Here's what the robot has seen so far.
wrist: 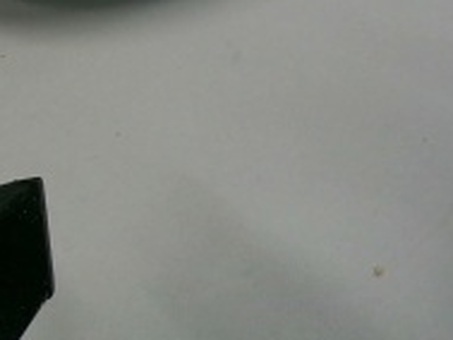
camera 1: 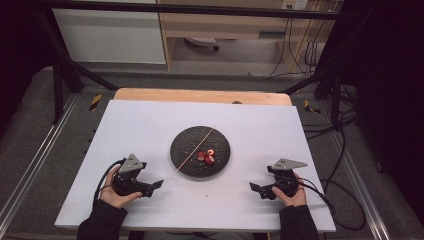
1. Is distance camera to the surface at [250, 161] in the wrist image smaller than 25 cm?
Yes
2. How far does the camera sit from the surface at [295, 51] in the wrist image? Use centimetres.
15.5 cm
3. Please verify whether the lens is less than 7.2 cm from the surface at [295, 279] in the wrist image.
No
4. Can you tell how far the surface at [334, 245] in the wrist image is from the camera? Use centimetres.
12.0 cm
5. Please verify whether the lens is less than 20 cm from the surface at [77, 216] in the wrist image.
Yes
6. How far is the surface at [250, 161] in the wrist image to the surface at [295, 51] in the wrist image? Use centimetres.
4.1 cm
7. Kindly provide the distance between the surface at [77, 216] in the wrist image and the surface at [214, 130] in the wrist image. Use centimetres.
4.3 cm
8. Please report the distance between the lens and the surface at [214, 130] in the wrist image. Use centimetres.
14.6 cm
